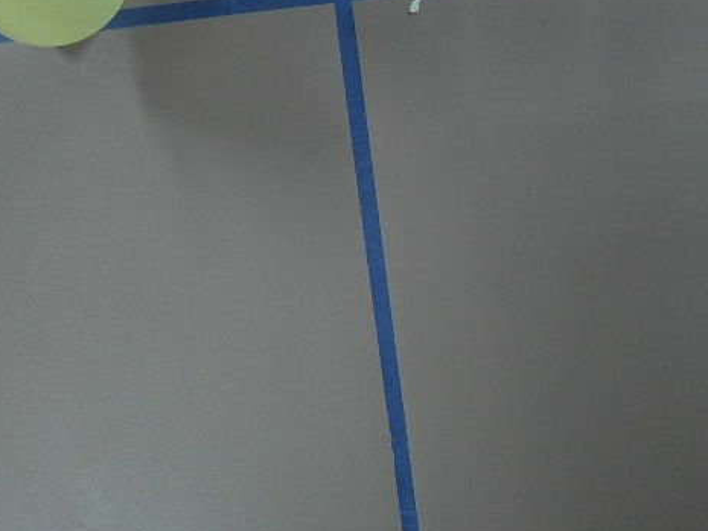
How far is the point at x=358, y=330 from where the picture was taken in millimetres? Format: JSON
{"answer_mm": 405}
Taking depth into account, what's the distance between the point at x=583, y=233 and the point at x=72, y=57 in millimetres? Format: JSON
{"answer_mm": 299}
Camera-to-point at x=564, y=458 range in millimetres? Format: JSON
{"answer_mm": 414}
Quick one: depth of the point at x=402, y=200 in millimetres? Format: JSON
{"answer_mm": 398}
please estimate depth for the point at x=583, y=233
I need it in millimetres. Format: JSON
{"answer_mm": 401}
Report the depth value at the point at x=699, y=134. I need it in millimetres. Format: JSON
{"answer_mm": 396}
